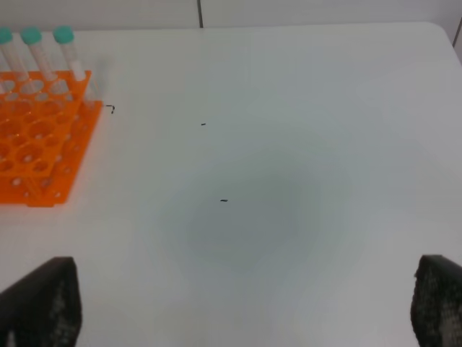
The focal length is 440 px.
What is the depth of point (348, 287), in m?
0.40
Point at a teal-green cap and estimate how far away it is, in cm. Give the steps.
Pixel: (63, 34)
Endpoints: (54, 37), (72, 32)
Size in the image = sqrt((72 - 54)**2 + (37 - 32)**2) = 19 px
True size ~ 2.1 cm
Distance from the camera = focal length * true size / size in the image = 440 * 2.1 / 19 = 48.6 cm
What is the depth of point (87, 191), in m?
0.49
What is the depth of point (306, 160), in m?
0.51
